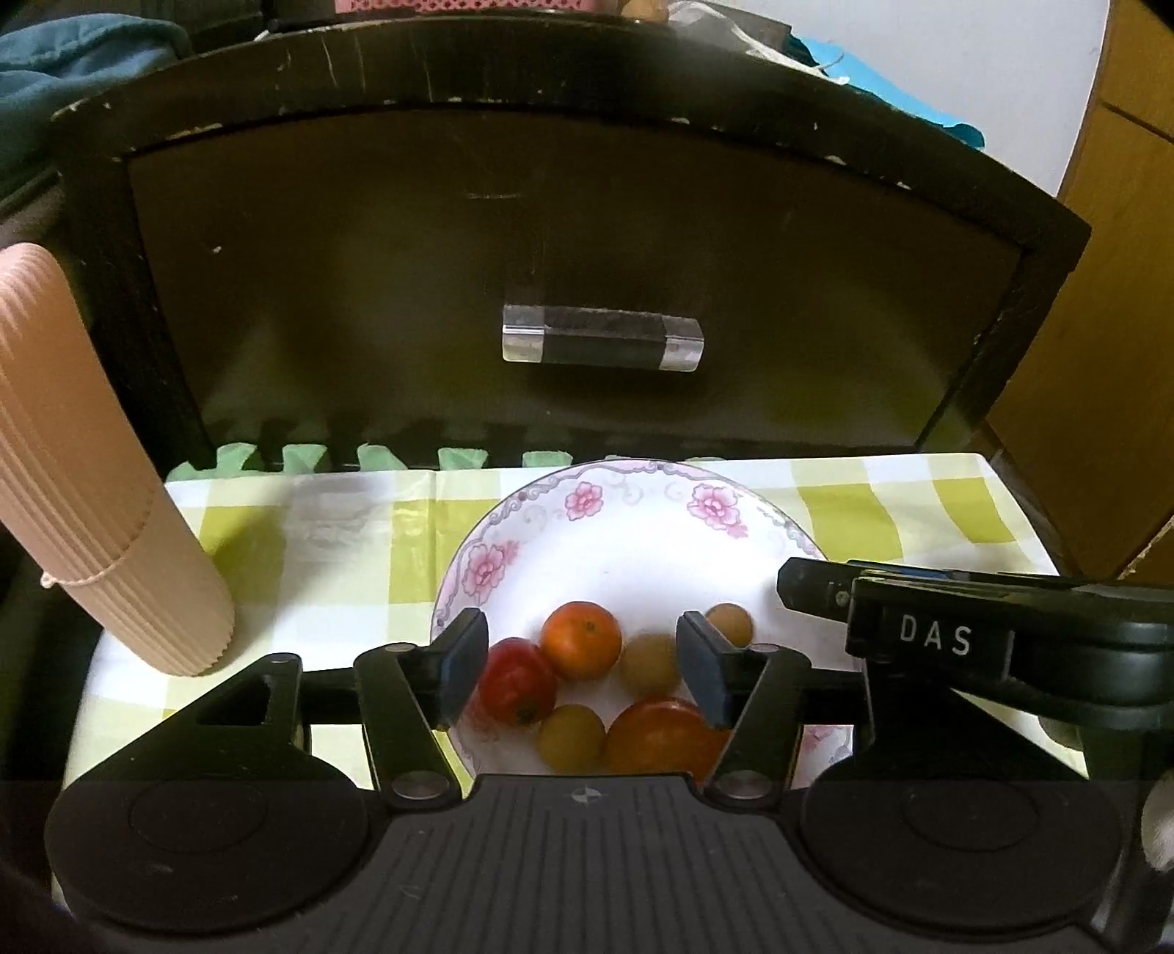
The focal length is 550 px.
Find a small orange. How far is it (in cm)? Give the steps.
Position in the image: (580, 634)
Opposite edges: (541, 641), (621, 641)
Apparent size = 621 - 541 = 80 px
True size: about 3.2 cm
Depth = focal length * true size / apparent size = 550 * 3.2 / 80 = 22.0 cm
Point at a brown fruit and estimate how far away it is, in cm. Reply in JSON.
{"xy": [650, 657], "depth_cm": 21.2}
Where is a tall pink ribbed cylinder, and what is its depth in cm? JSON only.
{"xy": [132, 538], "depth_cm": 13.3}
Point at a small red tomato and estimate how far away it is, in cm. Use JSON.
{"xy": [519, 684], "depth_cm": 18.9}
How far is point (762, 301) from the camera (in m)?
0.242
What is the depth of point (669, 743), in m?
0.173
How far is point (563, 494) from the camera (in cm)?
25.5
